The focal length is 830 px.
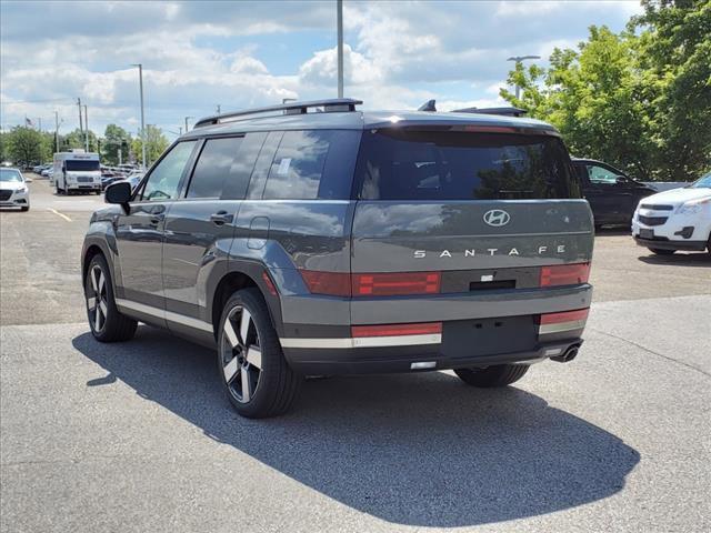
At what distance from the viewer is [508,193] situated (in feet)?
15.7

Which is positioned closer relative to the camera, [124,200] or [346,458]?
[346,458]

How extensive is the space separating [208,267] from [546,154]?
2.28 metres

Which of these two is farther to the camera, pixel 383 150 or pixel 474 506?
pixel 383 150

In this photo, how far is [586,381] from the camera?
612 cm

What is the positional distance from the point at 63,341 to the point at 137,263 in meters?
1.52

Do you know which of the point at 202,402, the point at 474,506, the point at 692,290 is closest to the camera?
the point at 474,506

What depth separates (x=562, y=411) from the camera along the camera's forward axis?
5336 mm

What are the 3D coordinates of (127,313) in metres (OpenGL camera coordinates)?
(-1.93, -0.40, -6.98)

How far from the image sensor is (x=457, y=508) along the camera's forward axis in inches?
148

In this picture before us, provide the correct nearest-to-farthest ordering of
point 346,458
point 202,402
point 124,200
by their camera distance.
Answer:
point 346,458, point 202,402, point 124,200

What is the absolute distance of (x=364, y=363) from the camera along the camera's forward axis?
4488 mm

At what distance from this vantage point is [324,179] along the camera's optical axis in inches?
183

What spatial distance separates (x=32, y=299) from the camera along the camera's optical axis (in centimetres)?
1004

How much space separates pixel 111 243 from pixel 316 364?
3237mm

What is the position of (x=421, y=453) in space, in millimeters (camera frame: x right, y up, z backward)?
(359, -1017, -4492)

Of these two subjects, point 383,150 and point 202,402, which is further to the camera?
point 202,402

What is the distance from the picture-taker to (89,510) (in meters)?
3.81

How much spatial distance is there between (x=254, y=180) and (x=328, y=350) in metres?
1.34

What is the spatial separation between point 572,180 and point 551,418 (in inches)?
58.6

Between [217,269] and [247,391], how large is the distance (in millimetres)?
822

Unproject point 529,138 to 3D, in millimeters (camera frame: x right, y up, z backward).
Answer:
(1054, 778, -5012)

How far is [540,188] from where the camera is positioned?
4949 mm
